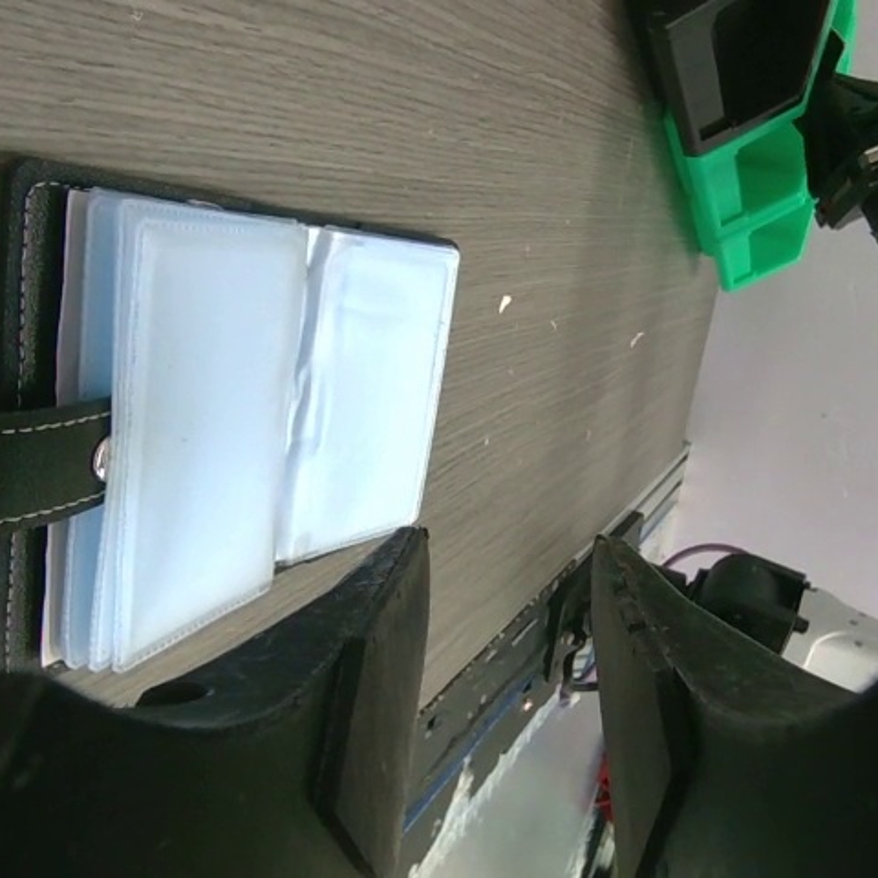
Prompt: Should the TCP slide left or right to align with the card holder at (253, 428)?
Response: left

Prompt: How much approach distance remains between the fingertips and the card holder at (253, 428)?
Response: 4 cm

